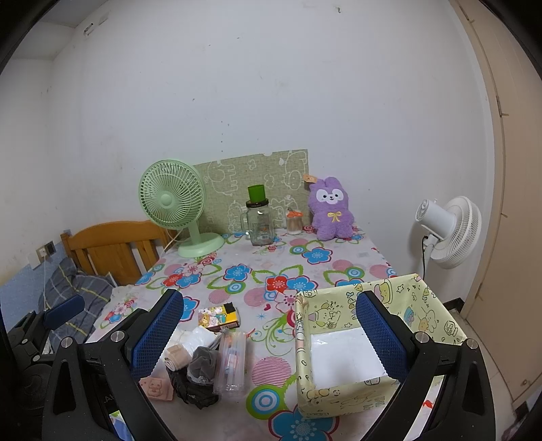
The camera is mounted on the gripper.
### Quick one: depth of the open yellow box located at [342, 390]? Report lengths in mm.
134 mm

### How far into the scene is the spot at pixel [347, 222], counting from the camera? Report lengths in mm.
619 mm

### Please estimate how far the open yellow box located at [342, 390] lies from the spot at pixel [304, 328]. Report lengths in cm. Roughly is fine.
9 cm

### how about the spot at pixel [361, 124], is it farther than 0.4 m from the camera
yes

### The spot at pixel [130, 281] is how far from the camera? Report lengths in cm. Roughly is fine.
91 cm

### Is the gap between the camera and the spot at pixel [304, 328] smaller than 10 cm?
no

